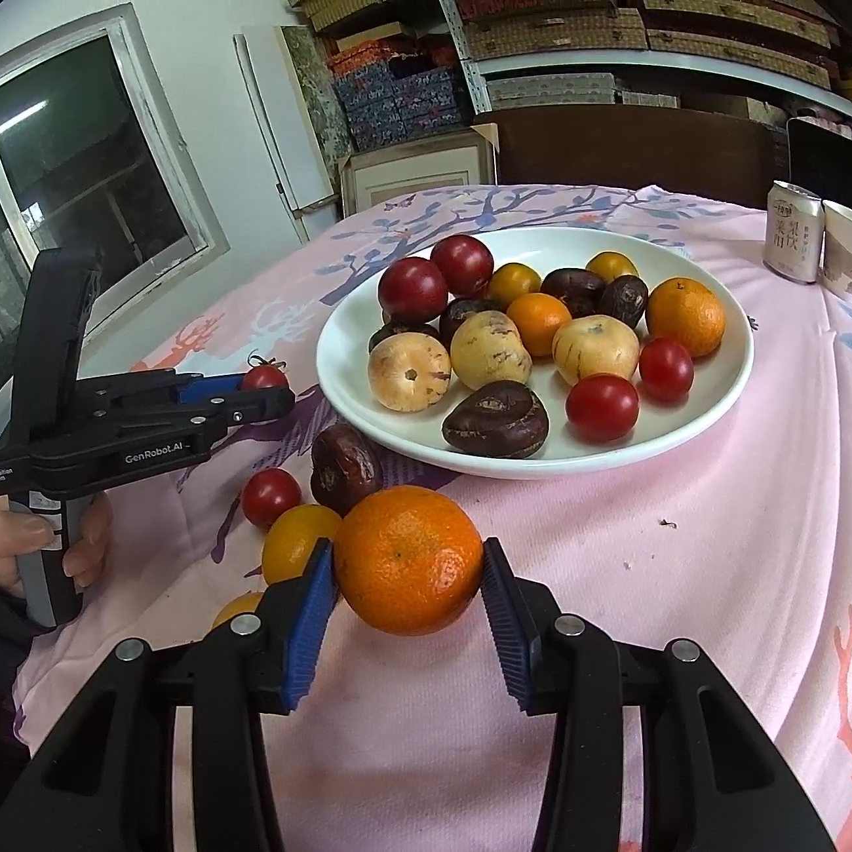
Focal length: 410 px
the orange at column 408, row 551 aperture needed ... 4.3 centimetres
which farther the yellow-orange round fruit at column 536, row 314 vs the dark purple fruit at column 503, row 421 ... The yellow-orange round fruit
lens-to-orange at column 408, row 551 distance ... 10.9 centimetres
